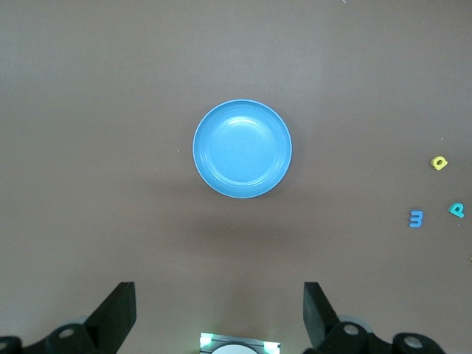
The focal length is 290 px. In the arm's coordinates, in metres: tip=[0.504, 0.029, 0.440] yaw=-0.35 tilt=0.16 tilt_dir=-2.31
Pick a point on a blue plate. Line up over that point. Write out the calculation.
Blue plate: at (243, 148)
Going straight down, the gripper lands at: (246, 159)
Offset right in the image ≈ -0.006 m
Offset up in the image ≈ 0.023 m
Image right, in the arm's axes = (cos(yaw), sin(yaw)) = (cos(-0.35), sin(-0.35)) = (0.939, -0.343)
Image up, in the arm's axes = (-sin(yaw), cos(yaw)) = (0.343, 0.939)
Move = offset right * image right + offset up * image up = -0.006 * (0.939, -0.343) + 0.023 * (0.343, 0.939) = (0.002, 0.024) m
Target = tip + move = (0.504, 0.029) + (0.002, 0.024) = (0.506, 0.053) m
Length of the move = sqrt(0.002^2 + 0.024^2) = 0.024 m
Lined up already (within 0.02 m)? 0.024 >= 0.02, so no
